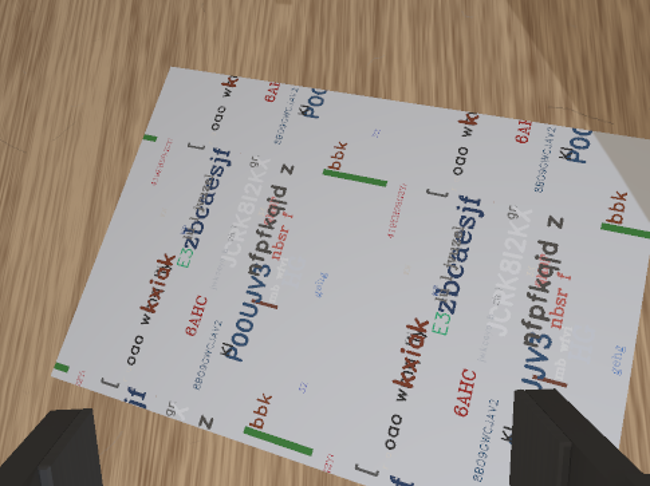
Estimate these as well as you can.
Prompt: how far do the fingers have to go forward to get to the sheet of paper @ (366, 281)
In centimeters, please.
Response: 18 centimeters

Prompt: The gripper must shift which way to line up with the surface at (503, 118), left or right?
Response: right

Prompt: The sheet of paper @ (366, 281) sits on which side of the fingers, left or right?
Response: right

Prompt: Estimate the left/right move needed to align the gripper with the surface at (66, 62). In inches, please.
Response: 6 inches to the left

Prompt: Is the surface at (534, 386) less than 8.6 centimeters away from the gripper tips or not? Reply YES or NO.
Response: NO

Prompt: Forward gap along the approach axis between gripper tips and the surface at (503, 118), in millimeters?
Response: 207 millimeters

